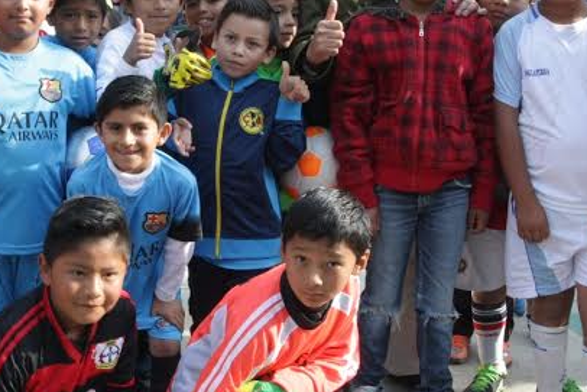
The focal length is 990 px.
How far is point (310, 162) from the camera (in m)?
3.69
